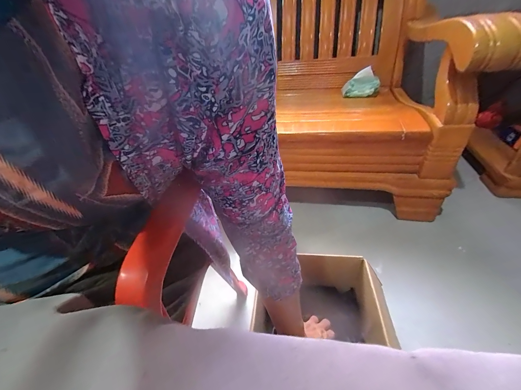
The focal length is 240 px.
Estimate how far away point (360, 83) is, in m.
0.943
